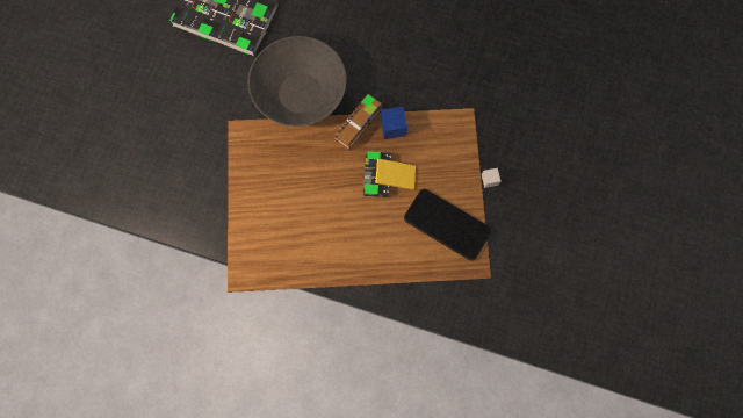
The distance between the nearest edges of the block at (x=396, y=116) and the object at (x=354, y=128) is 0.8 cm.
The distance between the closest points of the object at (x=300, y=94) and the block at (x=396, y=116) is 7.1 cm.
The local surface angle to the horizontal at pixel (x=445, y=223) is 0°.
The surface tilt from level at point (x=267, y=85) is 43°.
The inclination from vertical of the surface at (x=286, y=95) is 89°.
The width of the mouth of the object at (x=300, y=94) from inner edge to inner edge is 17.2 cm.
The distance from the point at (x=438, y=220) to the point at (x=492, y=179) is 12.1 cm.
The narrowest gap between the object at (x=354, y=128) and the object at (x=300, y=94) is 2.9 cm.
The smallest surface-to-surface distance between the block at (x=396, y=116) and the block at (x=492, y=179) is 15.4 cm.
